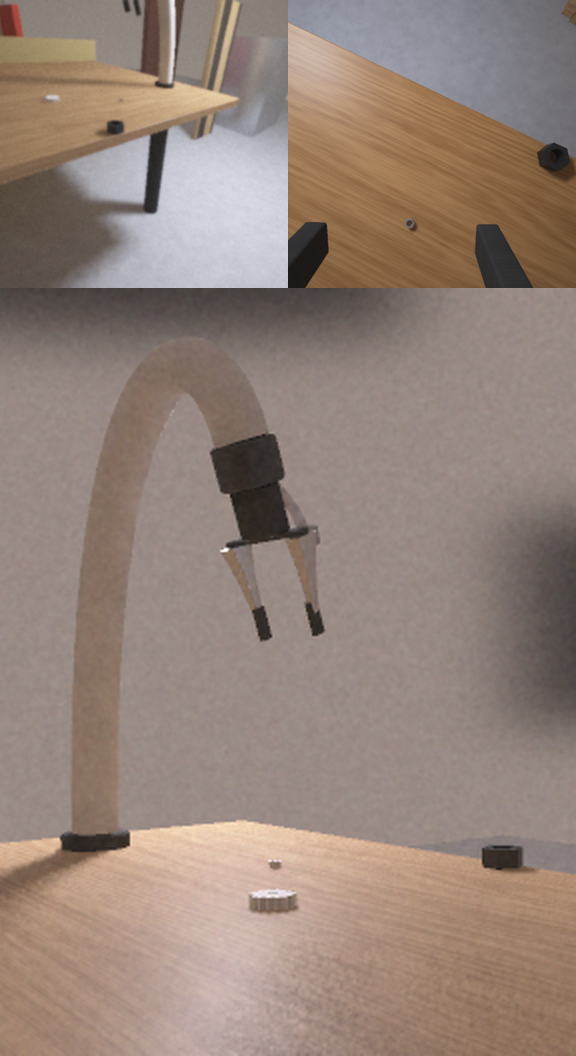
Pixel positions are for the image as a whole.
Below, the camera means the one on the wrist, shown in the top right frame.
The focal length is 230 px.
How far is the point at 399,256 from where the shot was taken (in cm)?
33.5

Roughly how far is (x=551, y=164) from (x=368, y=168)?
0.284 metres

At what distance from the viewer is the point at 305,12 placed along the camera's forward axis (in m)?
1.227

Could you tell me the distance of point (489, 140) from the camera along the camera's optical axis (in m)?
0.372

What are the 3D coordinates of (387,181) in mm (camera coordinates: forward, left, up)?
(352, 69, -59)

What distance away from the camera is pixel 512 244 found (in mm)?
346

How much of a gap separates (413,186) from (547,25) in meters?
1.388

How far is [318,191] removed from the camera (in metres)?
0.343

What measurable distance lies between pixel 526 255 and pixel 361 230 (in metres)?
0.252

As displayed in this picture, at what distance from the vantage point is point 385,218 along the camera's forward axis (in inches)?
13.48

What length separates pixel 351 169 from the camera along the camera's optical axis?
35.2 cm

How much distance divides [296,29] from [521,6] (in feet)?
4.379

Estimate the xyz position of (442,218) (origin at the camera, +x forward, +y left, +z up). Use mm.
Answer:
(347, -16, -115)

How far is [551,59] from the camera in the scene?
1.258 m
